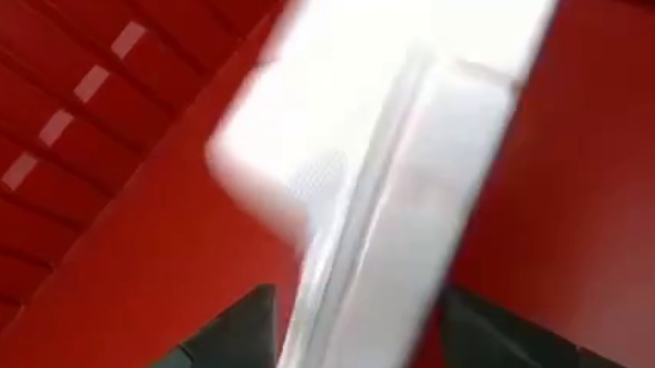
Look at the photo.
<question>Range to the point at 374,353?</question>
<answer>4.1 in</answer>
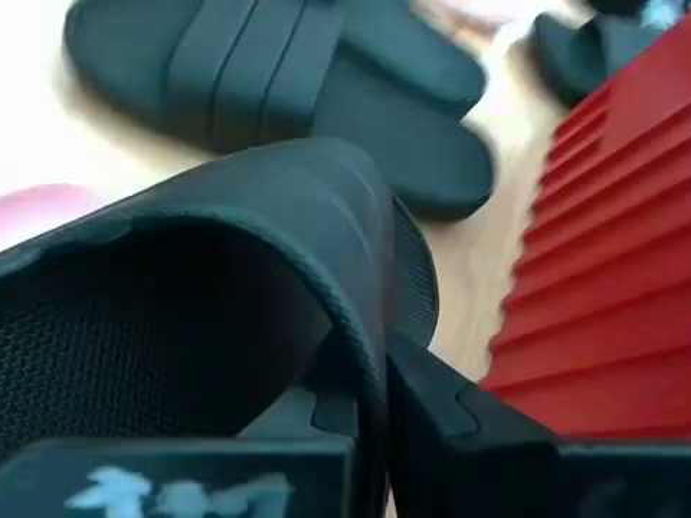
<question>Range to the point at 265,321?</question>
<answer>5.9 in</answer>
